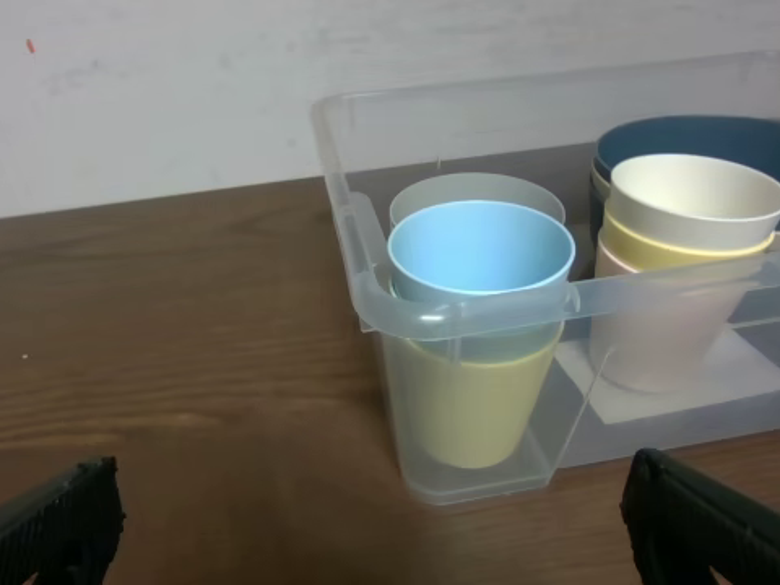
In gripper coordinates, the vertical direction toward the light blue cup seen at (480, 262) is down.
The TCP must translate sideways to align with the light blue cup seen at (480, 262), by 2.3 in right.
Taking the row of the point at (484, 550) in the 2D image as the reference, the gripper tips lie above it.
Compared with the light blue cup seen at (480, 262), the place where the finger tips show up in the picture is lower.
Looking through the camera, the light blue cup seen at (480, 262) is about 10.2 in away.
